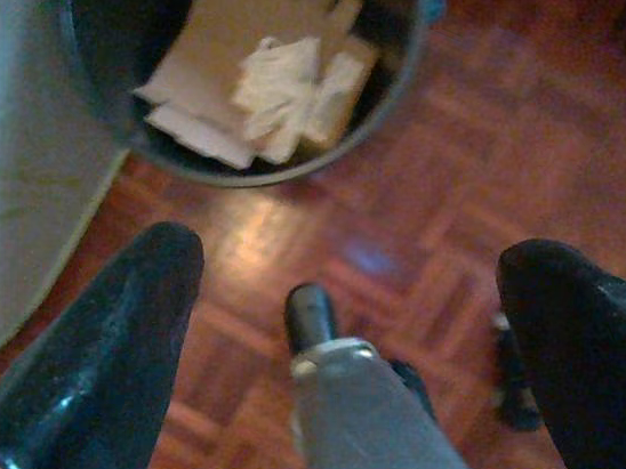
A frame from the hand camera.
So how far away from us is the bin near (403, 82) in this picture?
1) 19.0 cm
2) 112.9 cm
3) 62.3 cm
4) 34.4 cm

4) 34.4 cm

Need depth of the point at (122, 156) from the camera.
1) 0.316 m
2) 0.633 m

2) 0.633 m

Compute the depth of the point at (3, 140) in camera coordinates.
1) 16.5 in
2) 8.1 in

1) 16.5 in

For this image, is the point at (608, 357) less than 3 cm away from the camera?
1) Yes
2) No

2) No

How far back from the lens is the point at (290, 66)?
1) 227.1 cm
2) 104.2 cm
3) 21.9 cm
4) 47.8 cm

4) 47.8 cm

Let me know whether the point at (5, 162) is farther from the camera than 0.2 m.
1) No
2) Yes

2) Yes

